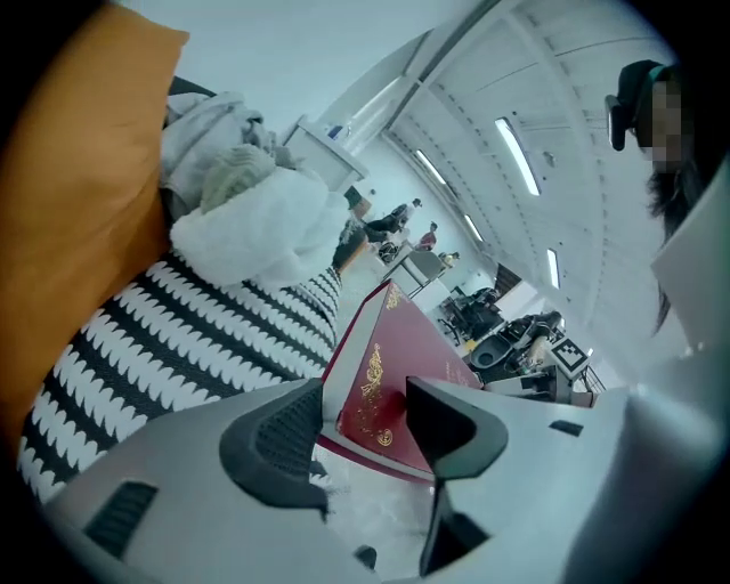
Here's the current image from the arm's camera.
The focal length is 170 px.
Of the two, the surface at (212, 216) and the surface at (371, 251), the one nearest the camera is the surface at (212, 216).
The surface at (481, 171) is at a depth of 274.8 centimeters.
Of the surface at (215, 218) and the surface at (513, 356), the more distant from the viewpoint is the surface at (513, 356).
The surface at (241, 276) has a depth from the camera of 23.9 centimeters.
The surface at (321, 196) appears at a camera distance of 31.6 centimeters.
